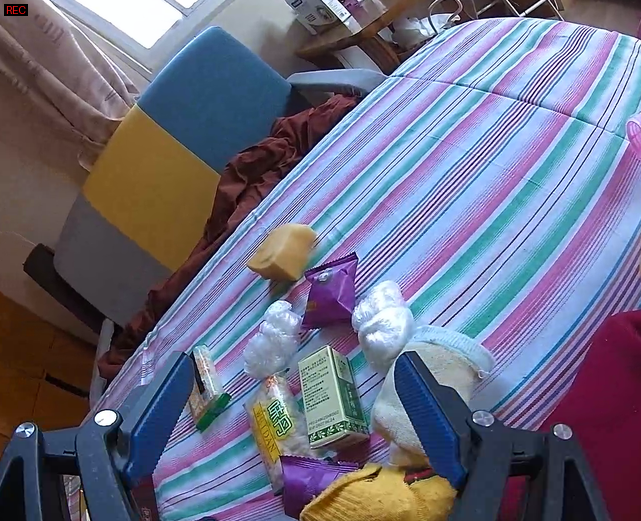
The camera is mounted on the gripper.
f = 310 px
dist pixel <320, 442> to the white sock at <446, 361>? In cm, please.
~9.6 cm.
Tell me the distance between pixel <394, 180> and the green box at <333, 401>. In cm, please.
~23.0 cm.
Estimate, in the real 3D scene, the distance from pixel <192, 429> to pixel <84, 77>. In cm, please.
~114.0 cm.
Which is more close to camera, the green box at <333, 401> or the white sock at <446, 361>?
The white sock.
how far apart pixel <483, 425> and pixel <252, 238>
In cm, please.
~42.1 cm.
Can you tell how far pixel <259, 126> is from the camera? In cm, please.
~89.9 cm.
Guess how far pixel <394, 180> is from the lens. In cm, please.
~31.7 cm.
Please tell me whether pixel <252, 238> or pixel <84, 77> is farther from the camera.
Pixel <84, 77>.
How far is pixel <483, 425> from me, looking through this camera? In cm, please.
~6.9 cm.
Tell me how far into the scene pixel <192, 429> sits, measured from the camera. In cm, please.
~30.6 cm.
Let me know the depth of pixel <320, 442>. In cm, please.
~17.5 cm.
